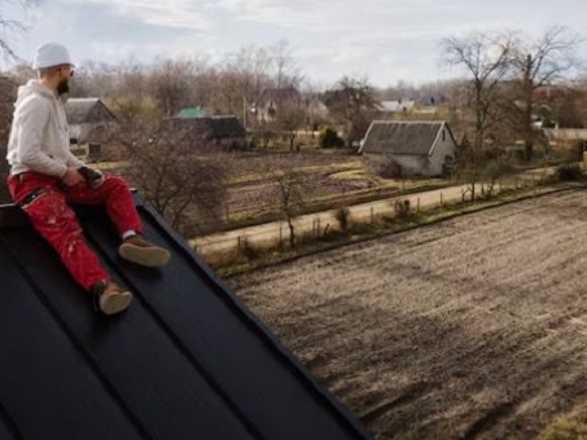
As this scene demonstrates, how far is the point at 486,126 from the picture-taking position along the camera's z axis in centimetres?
4174

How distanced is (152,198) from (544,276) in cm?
1039

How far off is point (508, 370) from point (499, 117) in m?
31.8

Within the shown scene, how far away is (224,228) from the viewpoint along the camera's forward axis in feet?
77.4

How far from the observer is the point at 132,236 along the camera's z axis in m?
3.48

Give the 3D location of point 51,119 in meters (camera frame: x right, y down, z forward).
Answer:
(-1.24, -0.51, 3.52)

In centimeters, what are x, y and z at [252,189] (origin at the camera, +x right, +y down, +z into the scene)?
(-190, -139, 3211)

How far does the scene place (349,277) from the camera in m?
18.8

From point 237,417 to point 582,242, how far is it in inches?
877

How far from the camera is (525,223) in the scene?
1038 inches

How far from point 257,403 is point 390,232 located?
21.5m

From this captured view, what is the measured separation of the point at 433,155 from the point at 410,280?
20121 millimetres

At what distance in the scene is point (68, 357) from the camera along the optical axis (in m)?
2.73

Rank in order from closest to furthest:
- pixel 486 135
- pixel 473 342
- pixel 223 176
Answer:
1. pixel 473 342
2. pixel 223 176
3. pixel 486 135

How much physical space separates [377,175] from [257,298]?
22.1m

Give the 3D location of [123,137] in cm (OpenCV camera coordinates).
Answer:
(-448, -217, 1830)

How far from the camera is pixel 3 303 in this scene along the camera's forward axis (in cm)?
285

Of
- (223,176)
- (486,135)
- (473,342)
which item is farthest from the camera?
(486,135)

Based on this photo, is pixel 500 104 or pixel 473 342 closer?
pixel 473 342

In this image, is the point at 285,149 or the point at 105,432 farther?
the point at 285,149

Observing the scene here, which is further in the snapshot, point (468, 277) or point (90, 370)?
point (468, 277)

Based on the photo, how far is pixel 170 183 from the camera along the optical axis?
1735 centimetres

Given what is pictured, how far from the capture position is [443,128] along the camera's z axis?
37974mm
